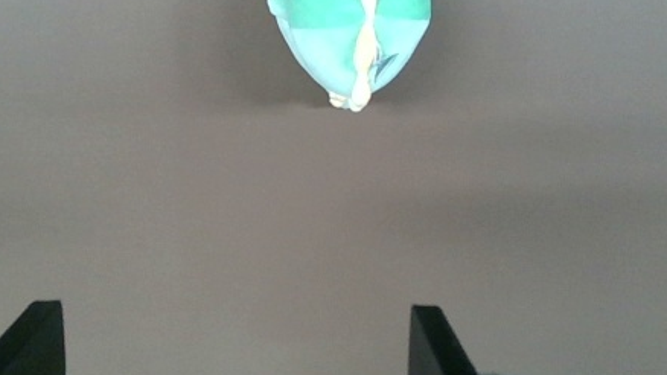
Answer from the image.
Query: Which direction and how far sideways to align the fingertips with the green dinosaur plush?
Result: I'd say 6.2 cm to the right.
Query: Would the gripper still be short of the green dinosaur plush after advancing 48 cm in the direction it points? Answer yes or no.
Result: no
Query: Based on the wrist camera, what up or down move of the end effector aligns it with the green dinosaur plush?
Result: 9.6 cm up in the wrist view.
